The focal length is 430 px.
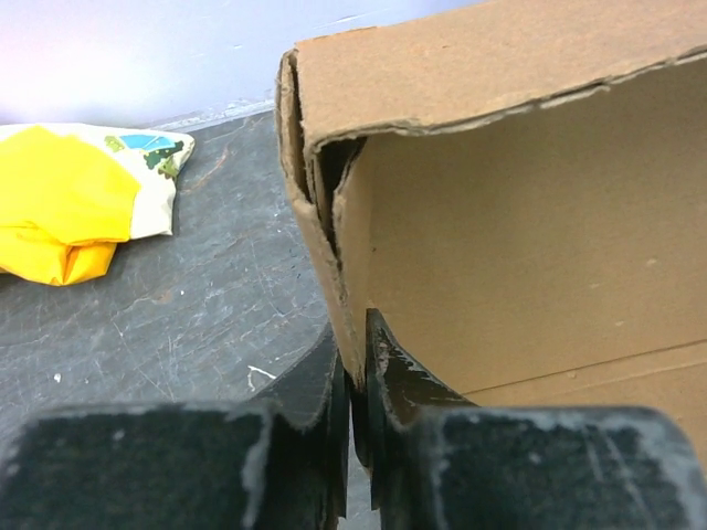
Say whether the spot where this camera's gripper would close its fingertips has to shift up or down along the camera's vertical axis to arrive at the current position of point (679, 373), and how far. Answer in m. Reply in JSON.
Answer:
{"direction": "down", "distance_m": 0.036}

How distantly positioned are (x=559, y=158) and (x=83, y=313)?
49.2 cm

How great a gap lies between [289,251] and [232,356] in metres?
0.126

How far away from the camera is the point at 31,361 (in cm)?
44.2

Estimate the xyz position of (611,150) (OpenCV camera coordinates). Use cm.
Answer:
(9.7, -4.4, 16.4)

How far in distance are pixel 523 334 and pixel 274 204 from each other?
1.204 ft

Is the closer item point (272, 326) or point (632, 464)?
point (632, 464)

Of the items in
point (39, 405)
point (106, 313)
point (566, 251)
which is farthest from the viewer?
point (106, 313)

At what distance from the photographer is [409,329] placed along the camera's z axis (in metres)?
0.196

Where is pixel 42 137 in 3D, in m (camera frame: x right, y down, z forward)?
(-0.385, -0.154, 0.516)

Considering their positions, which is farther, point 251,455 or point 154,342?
point 154,342

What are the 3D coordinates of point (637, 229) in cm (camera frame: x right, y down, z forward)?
(11.9, -1.5, 18.2)

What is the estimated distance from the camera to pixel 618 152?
16.5 cm

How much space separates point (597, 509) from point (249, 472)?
0.081 feet

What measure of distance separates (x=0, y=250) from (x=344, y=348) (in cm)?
45.7

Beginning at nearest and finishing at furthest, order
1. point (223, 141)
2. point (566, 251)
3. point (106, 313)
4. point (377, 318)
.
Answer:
1. point (377, 318)
2. point (566, 251)
3. point (106, 313)
4. point (223, 141)

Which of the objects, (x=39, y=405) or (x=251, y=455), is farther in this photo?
(x=39, y=405)

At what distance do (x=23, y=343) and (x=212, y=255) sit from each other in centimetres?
21.7

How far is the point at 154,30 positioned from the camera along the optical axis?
1.646ft

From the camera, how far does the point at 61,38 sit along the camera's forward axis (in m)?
0.491

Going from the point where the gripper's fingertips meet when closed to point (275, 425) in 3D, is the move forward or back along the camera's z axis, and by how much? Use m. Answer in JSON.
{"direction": "back", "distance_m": 0.115}

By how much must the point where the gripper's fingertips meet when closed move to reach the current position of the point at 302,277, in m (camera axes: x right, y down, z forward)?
(-0.058, -0.005, 0.299)

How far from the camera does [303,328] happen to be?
0.417 m

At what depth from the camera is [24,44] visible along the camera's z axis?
48.9 centimetres

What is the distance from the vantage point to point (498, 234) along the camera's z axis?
0.591 feet

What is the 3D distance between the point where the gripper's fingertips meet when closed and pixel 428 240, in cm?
5.1

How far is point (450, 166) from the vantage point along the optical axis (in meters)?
0.162
